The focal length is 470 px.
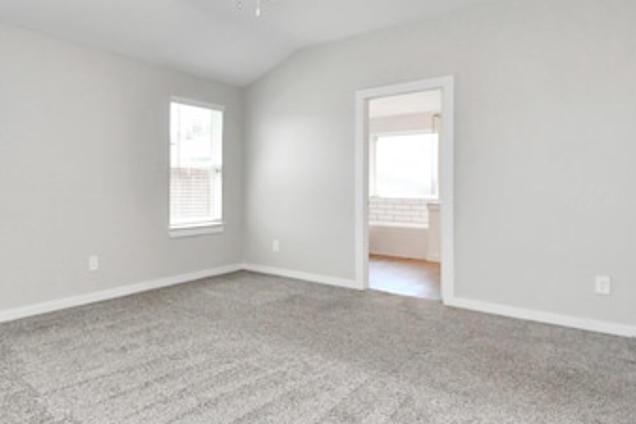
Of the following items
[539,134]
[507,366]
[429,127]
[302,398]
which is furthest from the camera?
[429,127]

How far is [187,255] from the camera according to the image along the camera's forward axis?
201 inches

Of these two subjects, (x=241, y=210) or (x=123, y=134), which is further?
(x=241, y=210)

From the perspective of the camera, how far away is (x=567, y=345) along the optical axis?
3.65 metres

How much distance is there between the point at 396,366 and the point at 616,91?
2569 mm

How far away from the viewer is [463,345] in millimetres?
3515

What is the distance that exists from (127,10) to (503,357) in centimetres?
370

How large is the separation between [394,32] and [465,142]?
1256 mm

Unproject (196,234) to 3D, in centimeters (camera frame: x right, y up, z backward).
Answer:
(-140, -26, -521)

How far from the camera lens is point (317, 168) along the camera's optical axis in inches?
208

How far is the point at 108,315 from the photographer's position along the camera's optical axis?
3654mm

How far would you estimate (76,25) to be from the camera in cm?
353

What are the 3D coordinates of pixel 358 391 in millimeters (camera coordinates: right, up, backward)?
(170, -929, -2638)

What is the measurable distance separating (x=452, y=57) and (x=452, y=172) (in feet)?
3.30

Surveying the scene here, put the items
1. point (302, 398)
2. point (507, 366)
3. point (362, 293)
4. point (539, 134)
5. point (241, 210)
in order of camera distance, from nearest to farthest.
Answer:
point (302, 398), point (507, 366), point (539, 134), point (362, 293), point (241, 210)

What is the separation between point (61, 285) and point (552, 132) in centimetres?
416

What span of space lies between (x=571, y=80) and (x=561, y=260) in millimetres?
1367

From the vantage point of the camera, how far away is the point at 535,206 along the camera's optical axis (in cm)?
422

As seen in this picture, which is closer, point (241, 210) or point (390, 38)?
point (390, 38)

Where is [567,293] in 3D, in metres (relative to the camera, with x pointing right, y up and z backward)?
(1.79, -0.60, -4.14)

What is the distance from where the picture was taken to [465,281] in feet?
14.8

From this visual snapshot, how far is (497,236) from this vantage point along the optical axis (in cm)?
437

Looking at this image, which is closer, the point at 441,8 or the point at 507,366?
the point at 507,366
